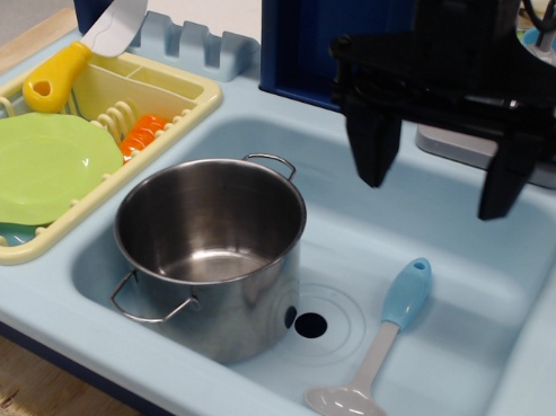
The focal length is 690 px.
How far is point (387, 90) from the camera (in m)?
0.287
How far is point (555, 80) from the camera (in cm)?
25.1
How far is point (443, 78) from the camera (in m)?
0.256
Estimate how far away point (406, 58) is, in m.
0.270
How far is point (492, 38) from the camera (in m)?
0.236
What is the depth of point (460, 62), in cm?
24.7
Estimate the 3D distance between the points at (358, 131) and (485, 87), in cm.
5.8
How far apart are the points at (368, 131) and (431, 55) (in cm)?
4.7
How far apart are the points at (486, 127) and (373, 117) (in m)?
0.045
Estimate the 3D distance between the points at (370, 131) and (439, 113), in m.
0.029
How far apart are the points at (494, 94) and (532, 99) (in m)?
0.013
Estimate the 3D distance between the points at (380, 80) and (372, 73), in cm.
0.5
